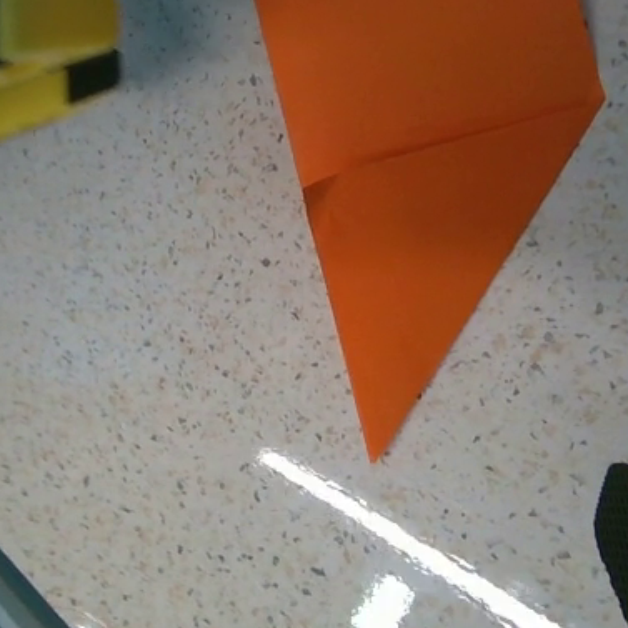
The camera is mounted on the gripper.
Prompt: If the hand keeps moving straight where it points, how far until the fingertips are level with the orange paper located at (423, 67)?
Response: 141 millimetres.

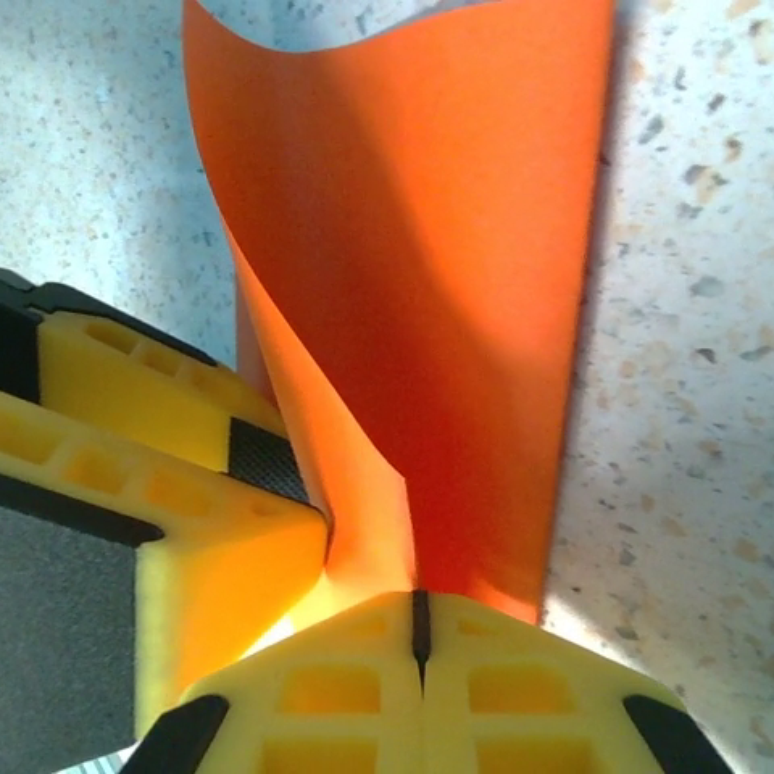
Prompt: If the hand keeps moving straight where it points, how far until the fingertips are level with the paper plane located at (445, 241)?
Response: 30 millimetres.

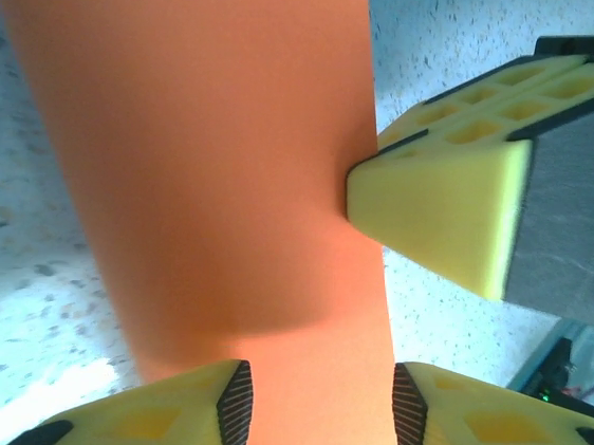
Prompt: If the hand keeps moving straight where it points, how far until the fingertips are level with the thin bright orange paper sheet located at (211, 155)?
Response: 20 millimetres.

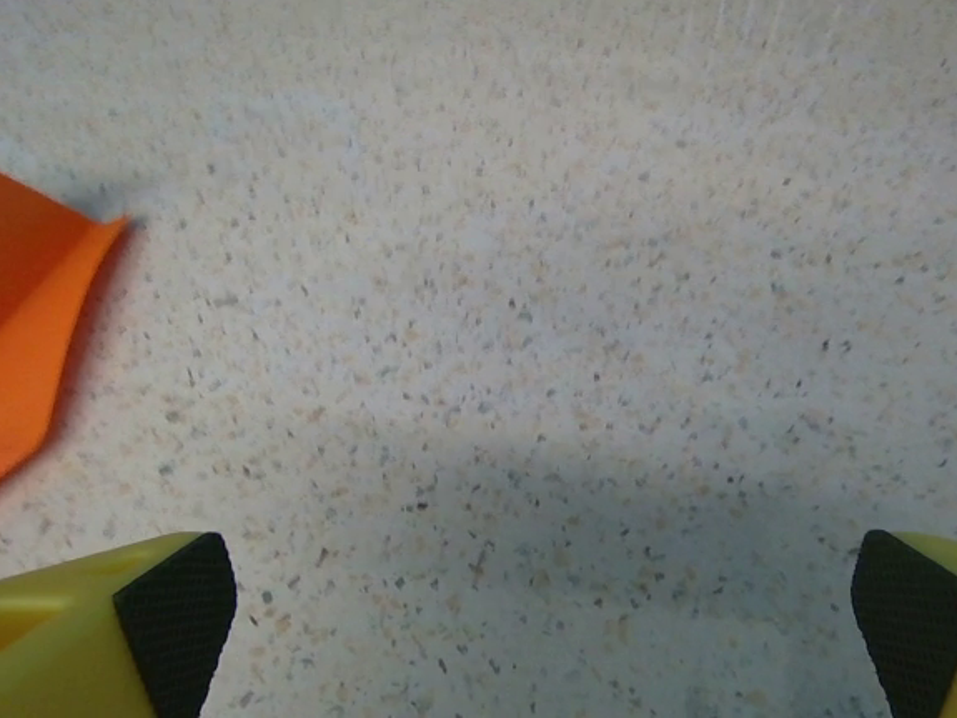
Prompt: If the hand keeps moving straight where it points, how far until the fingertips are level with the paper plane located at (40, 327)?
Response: 118 millimetres.

